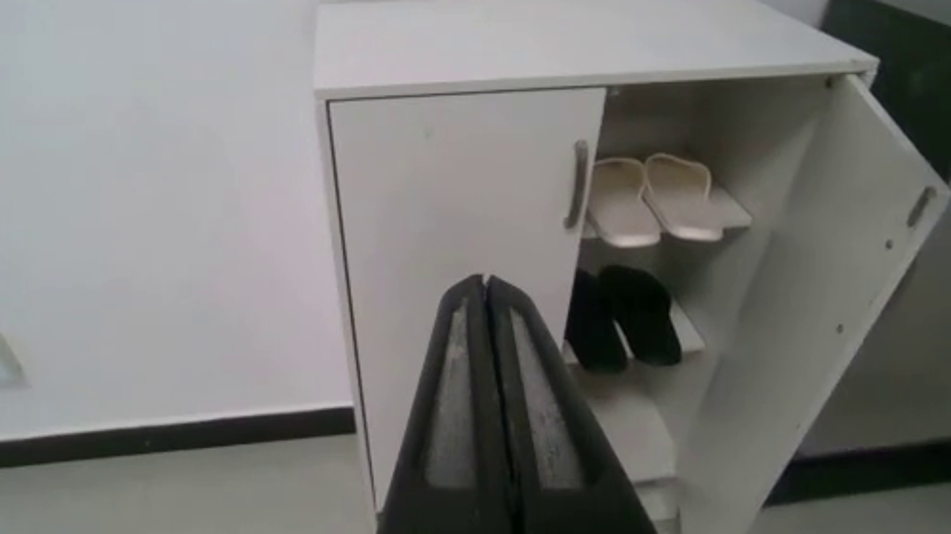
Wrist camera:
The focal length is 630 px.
Which statement about distance from the camera is true: the handle at pixel <582, 145> is nearer or the dark shoe at pixel <633, 290> is nearer? -> the handle is nearer
Which side of the photo is the dark shoe at pixel <633, 290> on, left or right? -> right
If the dark shoe at pixel <633, 290> were perfectly sharp in this shot, would any blur on the handle at pixel <582, 145> come from it being in front of the focus or behind the focus? -> in front of the focus
